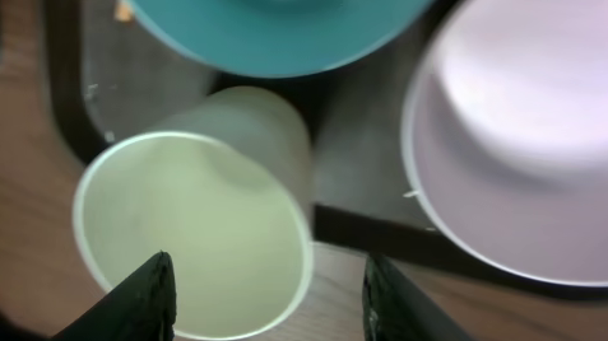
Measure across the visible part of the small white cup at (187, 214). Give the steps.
Real size ≈ 7.6 cm
Opposite edges: (74, 216), (310, 213)
Apparent size = √((310 − 74)² + (216 − 213)²) = 236 px
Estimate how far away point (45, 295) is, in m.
0.282
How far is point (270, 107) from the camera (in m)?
0.167
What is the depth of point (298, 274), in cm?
12.5
